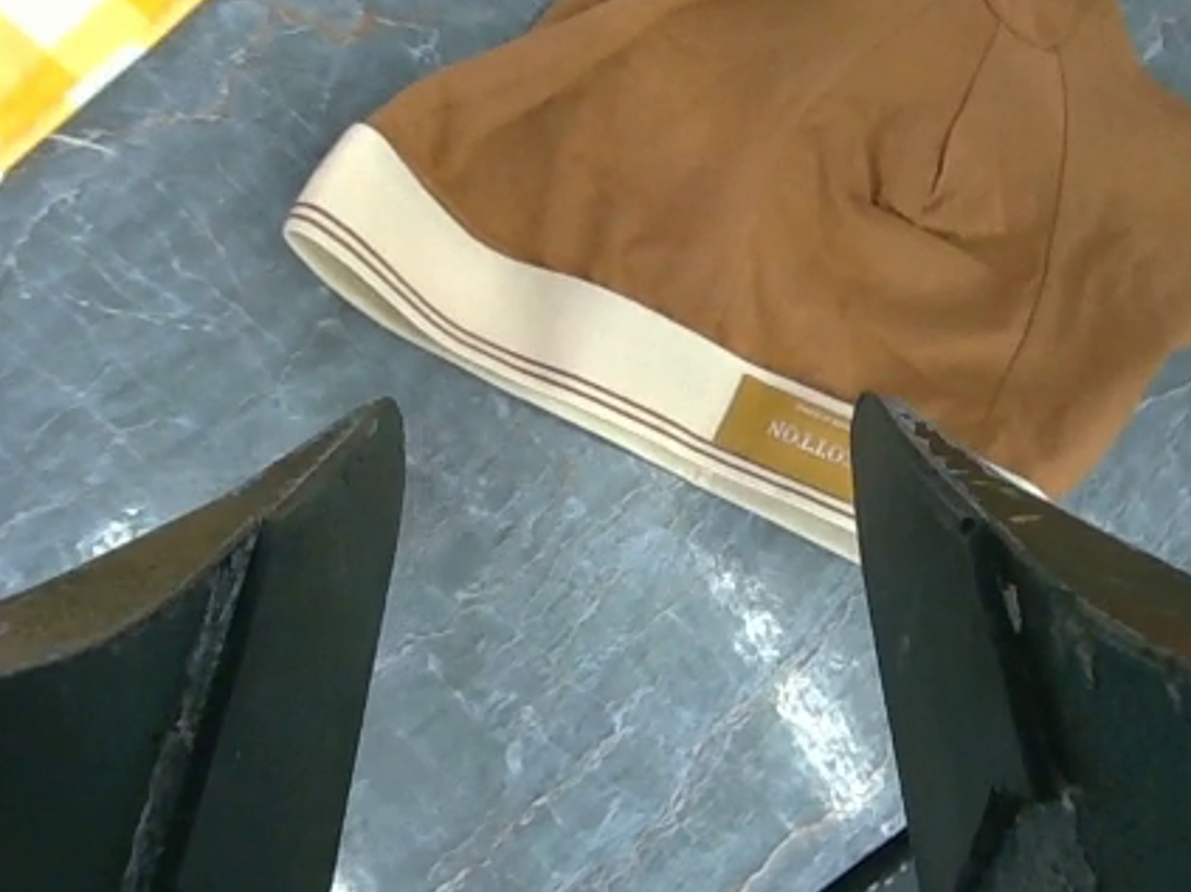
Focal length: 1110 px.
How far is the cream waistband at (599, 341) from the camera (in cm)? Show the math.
True span: about 4.0 cm
Edge pixels: (557, 415), (624, 298)
Span in pixels = sqrt((624 - 557)^2 + (415 - 298)^2) = 135 px
Distance = focal length * true span / span in pixels = 1110 * 4.0 / 135 = 32.9 cm
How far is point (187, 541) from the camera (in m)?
0.10
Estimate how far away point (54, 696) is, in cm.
6.2
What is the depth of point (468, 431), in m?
0.32
